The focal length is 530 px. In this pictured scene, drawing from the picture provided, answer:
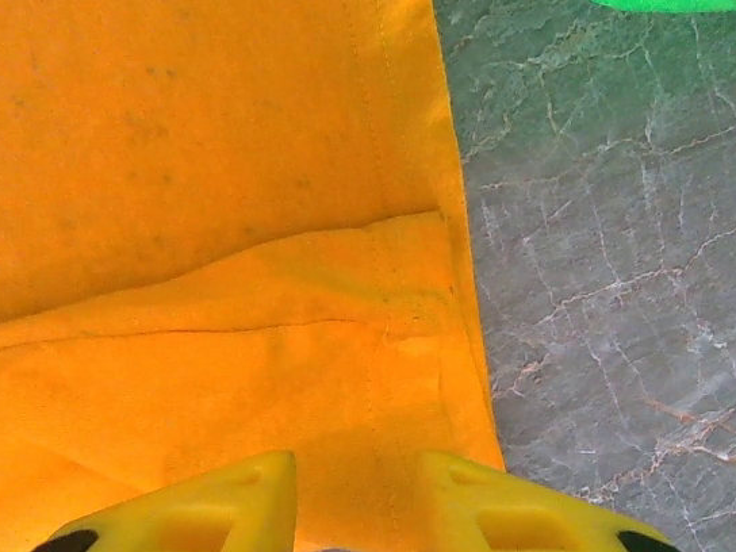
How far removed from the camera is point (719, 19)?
0.143 m

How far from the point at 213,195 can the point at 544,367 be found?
107 mm

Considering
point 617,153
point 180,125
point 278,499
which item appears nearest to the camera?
point 278,499

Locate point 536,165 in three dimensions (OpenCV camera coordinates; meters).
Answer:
(0.046, -0.030, 0.144)

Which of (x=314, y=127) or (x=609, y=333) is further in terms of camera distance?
(x=609, y=333)

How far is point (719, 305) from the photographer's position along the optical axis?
163 millimetres

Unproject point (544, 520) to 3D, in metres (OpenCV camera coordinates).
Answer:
(0.023, 0.032, 0.070)

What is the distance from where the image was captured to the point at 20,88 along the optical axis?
0.393ft

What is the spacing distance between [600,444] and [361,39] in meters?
0.140

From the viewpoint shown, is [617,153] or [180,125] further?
[617,153]

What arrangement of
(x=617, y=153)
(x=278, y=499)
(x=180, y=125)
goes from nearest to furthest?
1. (x=278, y=499)
2. (x=180, y=125)
3. (x=617, y=153)

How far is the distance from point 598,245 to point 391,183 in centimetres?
6.4

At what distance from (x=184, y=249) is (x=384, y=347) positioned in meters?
0.058

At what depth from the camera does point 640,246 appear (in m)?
0.155

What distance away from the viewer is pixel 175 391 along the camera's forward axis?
0.437 ft

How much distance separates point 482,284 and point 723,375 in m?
0.088

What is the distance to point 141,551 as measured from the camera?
6.1cm

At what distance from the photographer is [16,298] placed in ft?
0.426

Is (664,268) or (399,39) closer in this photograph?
(399,39)

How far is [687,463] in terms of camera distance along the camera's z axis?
0.577 feet

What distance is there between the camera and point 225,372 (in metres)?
0.134

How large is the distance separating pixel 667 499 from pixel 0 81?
0.228 meters

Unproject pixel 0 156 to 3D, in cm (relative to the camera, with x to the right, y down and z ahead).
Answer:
(-8.7, -2.8, 12.2)
